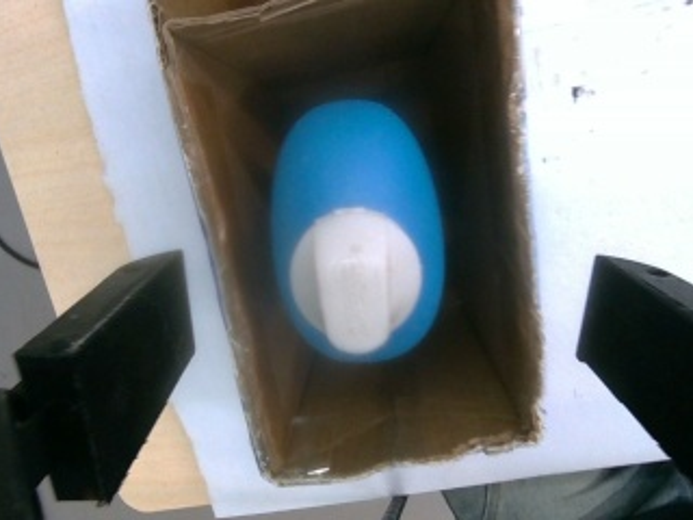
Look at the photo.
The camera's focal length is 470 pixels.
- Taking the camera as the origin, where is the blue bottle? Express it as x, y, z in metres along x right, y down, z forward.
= 0.005, -0.013, 0.122
